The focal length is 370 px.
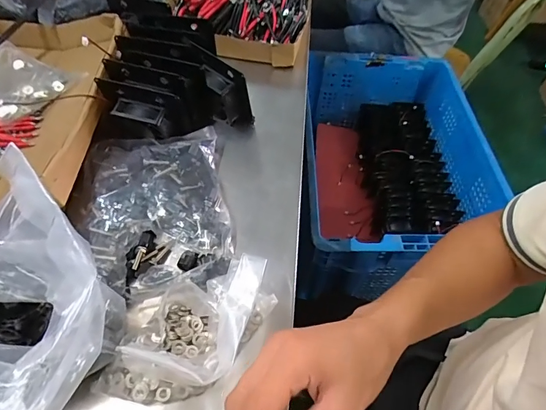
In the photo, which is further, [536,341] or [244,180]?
[244,180]

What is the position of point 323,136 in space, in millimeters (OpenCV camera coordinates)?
(145, -194, 1054)

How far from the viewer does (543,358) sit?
28.0cm

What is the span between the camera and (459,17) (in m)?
0.99

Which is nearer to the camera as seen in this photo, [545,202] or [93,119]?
[545,202]

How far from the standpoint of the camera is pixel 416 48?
3.631ft

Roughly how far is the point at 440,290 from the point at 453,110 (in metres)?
0.72

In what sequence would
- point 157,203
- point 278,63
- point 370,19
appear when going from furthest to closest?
1. point 370,19
2. point 278,63
3. point 157,203

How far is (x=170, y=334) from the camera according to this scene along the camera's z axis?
1.096ft

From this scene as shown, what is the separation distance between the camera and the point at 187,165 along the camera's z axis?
0.44 metres

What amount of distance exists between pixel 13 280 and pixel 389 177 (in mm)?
757

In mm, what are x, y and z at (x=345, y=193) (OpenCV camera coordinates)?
(185, -29, 945)

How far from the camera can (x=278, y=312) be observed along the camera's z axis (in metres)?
0.37

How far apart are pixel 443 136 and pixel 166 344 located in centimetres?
84.1

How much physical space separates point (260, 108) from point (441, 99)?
60.2 centimetres

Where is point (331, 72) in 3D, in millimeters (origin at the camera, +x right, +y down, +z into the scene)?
(158, -355, 993)

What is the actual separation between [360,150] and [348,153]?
0.222ft

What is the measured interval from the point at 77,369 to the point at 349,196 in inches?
29.99

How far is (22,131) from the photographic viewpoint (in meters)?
0.47

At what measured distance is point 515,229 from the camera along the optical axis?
34.7 cm

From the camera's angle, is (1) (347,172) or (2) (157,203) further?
(1) (347,172)

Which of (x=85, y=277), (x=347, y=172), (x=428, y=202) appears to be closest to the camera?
(x=85, y=277)

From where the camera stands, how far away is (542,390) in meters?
0.27
